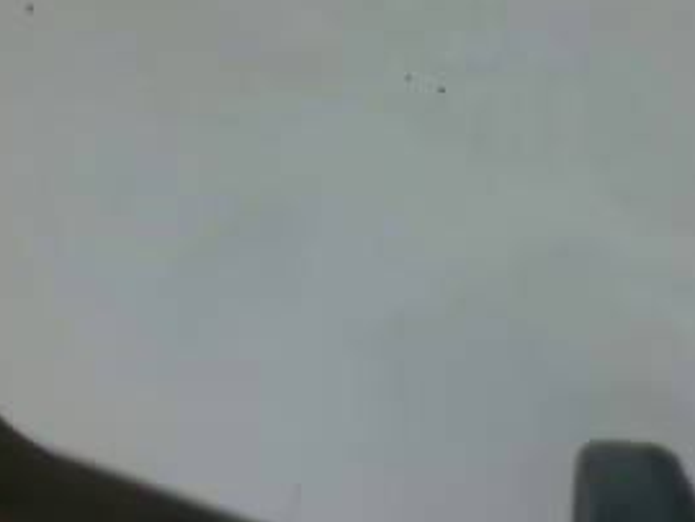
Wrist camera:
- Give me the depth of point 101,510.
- 135.5 cm
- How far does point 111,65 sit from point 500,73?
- 10.9 cm
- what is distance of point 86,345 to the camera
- 41.6 cm
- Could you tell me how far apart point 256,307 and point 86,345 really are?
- 4.6 cm
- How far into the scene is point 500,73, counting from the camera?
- 44.0 cm
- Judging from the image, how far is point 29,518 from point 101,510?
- 6.1 cm
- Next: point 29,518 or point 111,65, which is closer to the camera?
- point 111,65
